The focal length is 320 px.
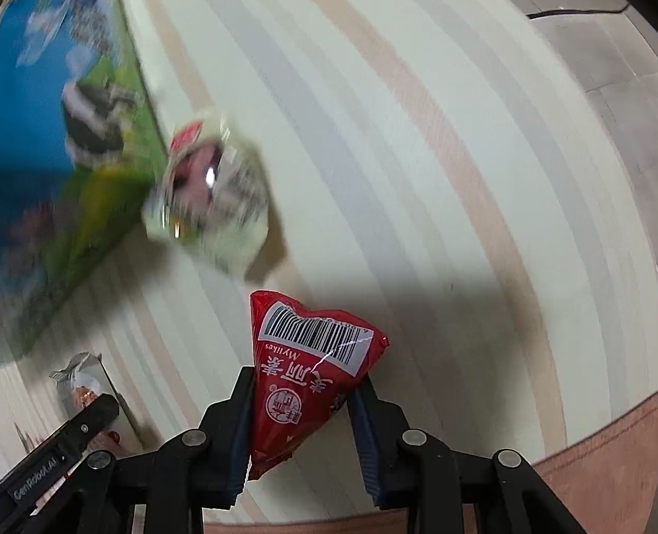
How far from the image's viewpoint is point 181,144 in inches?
4.97

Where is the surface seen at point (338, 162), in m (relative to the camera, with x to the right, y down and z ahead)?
(0.004, -0.043, 0.128)

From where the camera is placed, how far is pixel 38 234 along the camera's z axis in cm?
9.8

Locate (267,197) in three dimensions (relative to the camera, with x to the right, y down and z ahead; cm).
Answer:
(-2.6, -3.0, 13.5)

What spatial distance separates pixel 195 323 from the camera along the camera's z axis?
0.152 metres

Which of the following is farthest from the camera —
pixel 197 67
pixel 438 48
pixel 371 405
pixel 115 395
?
pixel 115 395

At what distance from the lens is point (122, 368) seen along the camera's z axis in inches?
6.79

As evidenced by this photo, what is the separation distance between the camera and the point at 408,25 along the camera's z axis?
0.112m

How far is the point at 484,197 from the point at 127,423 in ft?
0.771

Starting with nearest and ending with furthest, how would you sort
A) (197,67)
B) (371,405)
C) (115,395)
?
(371,405), (197,67), (115,395)

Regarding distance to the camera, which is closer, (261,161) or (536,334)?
(536,334)

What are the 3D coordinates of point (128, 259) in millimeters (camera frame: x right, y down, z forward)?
(-116, -6, 162)

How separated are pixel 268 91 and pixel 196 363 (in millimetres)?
141

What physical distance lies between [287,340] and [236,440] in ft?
0.125

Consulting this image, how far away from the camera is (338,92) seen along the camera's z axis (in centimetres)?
12.5

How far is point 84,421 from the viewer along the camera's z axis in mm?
121

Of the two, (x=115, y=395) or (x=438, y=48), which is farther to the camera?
(x=115, y=395)

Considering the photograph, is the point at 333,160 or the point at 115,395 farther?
the point at 115,395

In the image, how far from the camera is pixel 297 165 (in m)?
0.132

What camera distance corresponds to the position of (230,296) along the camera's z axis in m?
0.145

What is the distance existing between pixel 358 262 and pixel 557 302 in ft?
0.284

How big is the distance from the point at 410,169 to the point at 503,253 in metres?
0.049

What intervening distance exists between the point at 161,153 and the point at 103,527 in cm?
16.5
